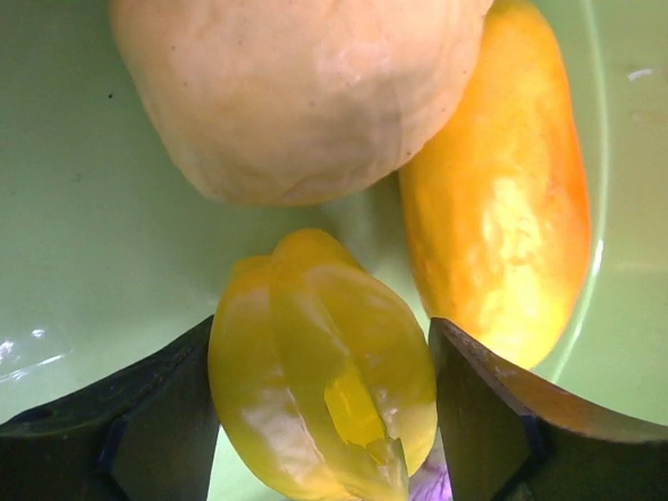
closest to lens, the yellow star fruit at pixel [323, 365] or pixel [526, 336]	the yellow star fruit at pixel [323, 365]
depth order the pale beige round fruit at pixel [295, 76] vs the orange mango at pixel [499, 189] - farther	the orange mango
pixel [47, 366] z-depth	139 mm
distance between the orange mango at pixel [499, 189] and the yellow star fruit at pixel [323, 365]	65 mm
pixel [448, 143] range from camera	128 mm
Distance (pixel [47, 366], the pale beige round fruit at pixel [295, 76])	115 mm
distance camera to pixel [377, 380]	113 mm
